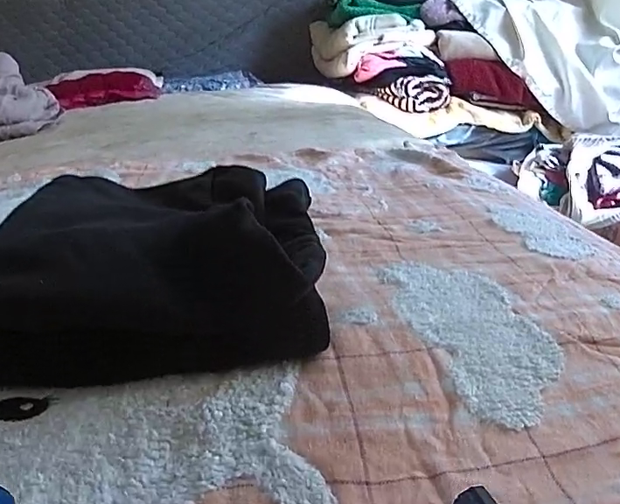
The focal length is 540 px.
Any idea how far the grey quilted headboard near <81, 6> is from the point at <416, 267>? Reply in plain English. Somewhere around 2.059 m.
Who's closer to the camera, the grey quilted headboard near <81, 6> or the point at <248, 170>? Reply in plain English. I'd say the point at <248, 170>.
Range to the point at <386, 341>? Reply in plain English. Somewhere near 0.269 m.
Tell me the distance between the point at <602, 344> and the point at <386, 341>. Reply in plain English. I'd say 0.138 m.
